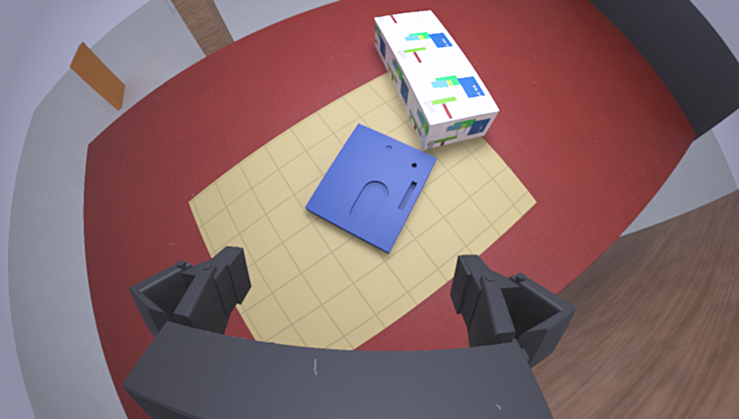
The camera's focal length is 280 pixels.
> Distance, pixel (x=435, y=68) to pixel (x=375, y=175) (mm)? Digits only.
187
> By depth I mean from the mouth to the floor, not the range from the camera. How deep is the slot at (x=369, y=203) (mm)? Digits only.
6
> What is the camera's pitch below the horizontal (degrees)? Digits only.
73
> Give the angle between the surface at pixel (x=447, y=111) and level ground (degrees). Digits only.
0
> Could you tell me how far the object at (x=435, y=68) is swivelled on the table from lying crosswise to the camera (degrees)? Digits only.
74
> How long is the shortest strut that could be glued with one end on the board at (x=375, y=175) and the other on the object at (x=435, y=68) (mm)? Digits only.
10
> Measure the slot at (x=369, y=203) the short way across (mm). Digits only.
36
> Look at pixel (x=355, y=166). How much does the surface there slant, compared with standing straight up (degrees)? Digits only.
90
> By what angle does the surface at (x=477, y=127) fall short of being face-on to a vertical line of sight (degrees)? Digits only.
90
